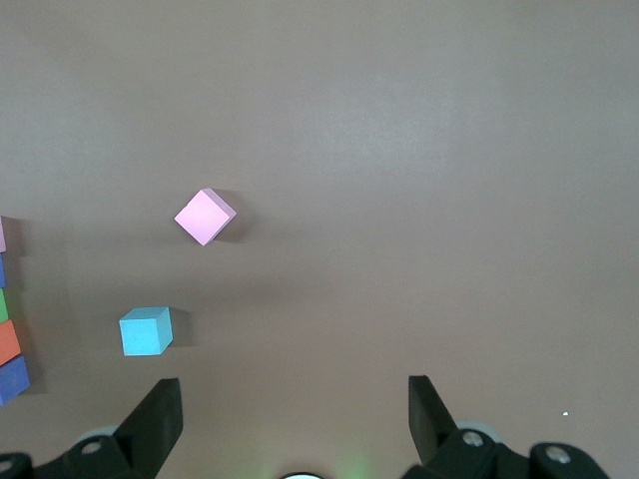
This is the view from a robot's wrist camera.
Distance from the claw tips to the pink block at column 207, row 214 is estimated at 0.450 m.
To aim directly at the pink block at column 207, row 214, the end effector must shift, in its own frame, up.
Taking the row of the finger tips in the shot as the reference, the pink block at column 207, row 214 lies above it.
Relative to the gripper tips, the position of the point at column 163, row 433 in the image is lower.
